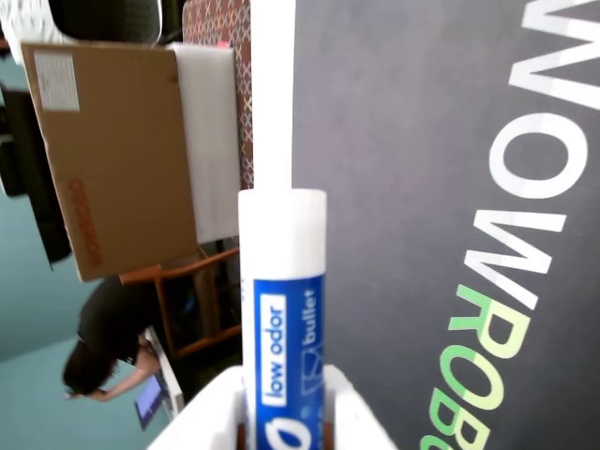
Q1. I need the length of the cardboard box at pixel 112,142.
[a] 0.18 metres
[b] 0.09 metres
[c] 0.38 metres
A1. [c]

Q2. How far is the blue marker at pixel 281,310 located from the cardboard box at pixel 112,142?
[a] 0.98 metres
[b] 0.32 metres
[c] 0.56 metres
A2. [c]

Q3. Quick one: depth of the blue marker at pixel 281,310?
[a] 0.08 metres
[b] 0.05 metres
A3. [a]

